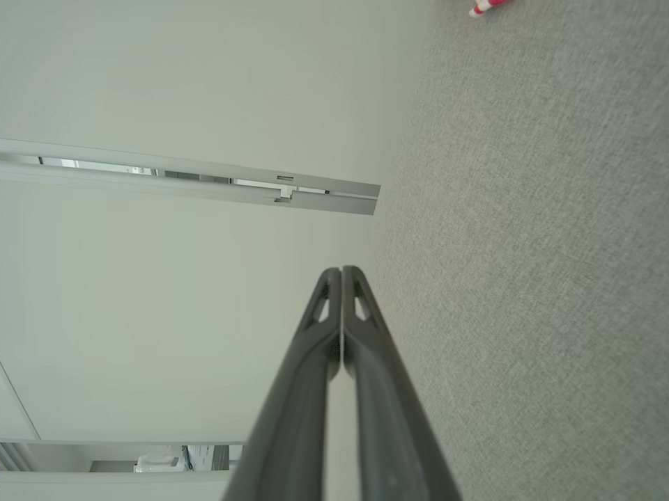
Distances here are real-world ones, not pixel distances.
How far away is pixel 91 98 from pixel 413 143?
639 mm

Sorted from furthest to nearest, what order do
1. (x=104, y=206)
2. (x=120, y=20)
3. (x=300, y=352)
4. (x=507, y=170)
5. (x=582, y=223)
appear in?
(x=104, y=206) → (x=120, y=20) → (x=507, y=170) → (x=582, y=223) → (x=300, y=352)

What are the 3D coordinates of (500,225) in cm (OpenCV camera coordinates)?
(9.8, -1.4, 20.3)

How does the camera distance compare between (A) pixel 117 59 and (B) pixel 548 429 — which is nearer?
(B) pixel 548 429

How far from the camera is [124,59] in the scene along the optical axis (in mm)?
603

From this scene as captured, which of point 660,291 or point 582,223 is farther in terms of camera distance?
point 582,223

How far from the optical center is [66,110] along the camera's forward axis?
636 millimetres

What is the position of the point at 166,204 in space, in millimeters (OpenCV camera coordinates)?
(-373, -102, 759)

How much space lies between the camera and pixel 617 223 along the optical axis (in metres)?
0.139

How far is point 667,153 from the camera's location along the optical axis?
0.122m

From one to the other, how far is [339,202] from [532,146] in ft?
2.047

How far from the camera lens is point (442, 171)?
276mm

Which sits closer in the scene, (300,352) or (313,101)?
(300,352)

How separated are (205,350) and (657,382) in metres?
1.037

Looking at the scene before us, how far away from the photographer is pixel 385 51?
2.114 feet

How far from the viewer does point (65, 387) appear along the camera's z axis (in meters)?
1.027

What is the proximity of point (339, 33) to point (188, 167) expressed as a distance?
40.0 centimetres

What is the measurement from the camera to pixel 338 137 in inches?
28.37

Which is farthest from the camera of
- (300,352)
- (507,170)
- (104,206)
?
(104,206)

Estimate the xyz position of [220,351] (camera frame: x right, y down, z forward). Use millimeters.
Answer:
(-334, 297, 1006)

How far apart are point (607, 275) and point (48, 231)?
98.6 cm

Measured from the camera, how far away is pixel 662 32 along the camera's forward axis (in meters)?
0.125

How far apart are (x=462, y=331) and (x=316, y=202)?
1.979ft
